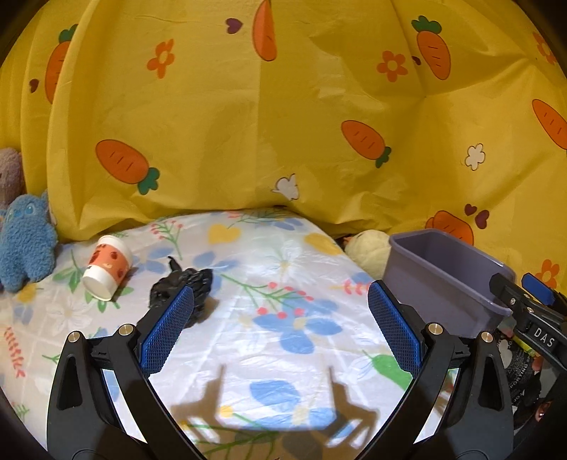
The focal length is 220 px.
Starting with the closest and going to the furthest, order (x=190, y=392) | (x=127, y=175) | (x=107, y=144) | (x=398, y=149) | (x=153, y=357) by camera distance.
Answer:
(x=153, y=357)
(x=190, y=392)
(x=107, y=144)
(x=127, y=175)
(x=398, y=149)

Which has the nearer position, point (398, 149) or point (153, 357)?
point (153, 357)

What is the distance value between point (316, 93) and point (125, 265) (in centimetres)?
50.3

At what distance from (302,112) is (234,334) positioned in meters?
0.417

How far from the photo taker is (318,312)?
25.9cm

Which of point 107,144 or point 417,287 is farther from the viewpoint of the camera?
point 107,144

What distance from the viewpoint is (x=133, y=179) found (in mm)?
380

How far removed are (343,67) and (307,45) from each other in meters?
0.100

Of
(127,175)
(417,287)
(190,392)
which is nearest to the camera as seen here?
(190,392)

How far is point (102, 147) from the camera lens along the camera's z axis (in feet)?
1.002

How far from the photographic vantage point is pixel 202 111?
31.2 centimetres

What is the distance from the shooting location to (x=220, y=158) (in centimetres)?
36.6

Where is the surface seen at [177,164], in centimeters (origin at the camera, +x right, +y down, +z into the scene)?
(-20.2, -12.1, 37.7)

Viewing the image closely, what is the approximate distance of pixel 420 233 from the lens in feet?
1.181

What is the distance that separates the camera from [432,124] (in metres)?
0.433

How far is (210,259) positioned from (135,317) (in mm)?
157

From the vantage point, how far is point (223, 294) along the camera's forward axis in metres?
0.276

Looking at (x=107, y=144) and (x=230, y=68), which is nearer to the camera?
(x=230, y=68)

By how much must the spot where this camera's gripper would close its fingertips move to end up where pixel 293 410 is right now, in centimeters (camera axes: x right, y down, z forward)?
(1.2, 13.5, 1.3)

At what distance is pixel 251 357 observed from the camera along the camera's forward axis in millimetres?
197

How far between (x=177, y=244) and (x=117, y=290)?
0.144 meters

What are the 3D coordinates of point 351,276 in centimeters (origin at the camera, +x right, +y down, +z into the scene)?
(11.2, 8.1, 32.3)

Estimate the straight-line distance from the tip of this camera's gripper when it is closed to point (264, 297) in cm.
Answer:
16.1

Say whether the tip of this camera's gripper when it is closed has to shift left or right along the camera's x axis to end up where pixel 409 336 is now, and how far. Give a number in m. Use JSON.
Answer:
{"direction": "right", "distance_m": 0.050}

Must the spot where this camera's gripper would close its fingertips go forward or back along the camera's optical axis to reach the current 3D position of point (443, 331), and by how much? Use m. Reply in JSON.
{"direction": "back", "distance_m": 0.071}

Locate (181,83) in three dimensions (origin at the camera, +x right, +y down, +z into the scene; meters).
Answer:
(-0.174, -0.250, 0.288)

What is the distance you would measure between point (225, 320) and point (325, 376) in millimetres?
134
